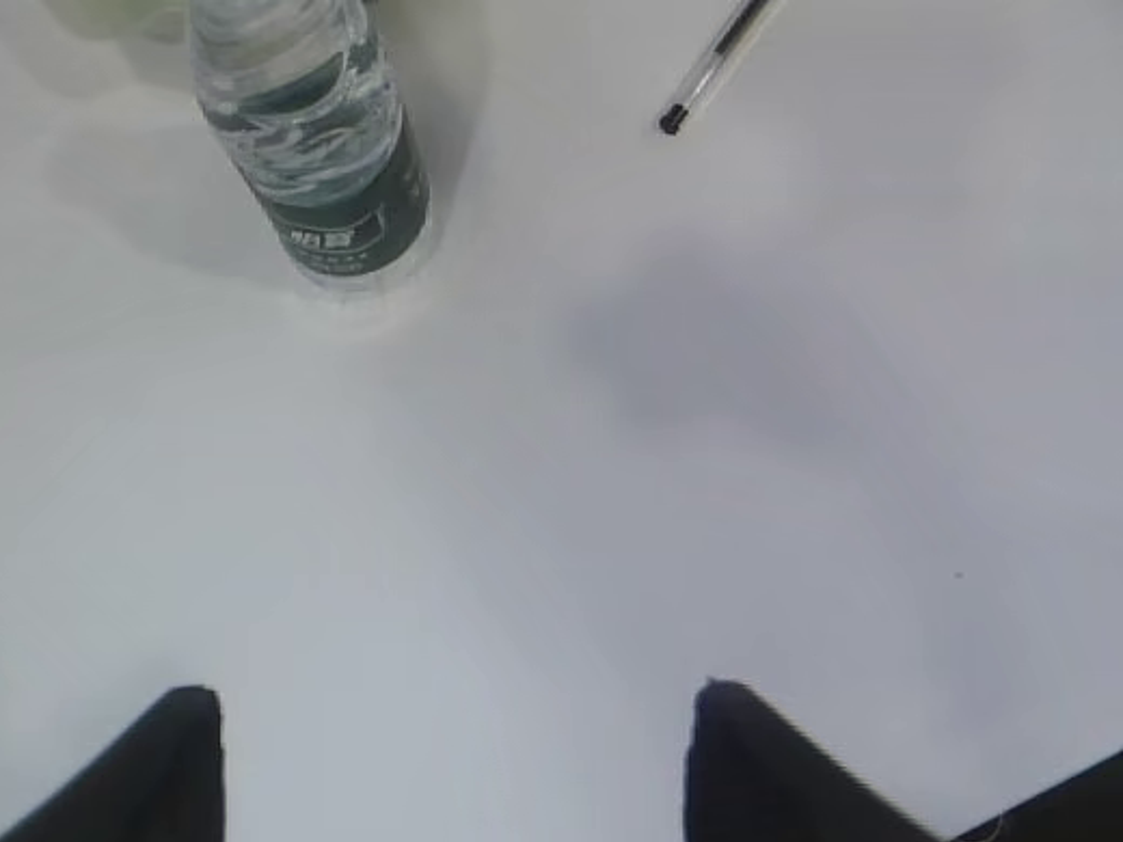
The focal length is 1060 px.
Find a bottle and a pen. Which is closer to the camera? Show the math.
Bottle: pixel (299, 98), depth ≈ 29.7 cm
Pen: pixel (702, 76), depth ≈ 42.1 cm
Compare the depths: 29.7 < 42.1
Closer to the camera: bottle
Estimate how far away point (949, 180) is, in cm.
39.8
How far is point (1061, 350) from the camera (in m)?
0.378
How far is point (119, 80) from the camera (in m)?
0.458
